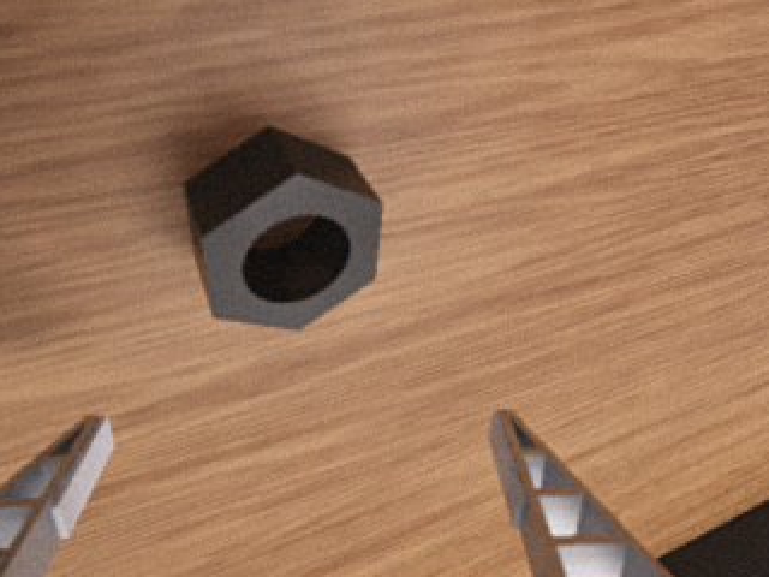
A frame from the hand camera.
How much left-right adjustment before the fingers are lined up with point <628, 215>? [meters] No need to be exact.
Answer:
Right by 0.09 m.
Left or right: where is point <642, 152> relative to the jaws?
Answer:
Right.
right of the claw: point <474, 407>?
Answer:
Yep.
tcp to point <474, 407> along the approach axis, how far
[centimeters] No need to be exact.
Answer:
About 7 cm.
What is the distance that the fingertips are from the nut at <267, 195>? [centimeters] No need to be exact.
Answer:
About 4 cm.
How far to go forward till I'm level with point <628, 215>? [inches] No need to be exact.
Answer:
About 3 in.
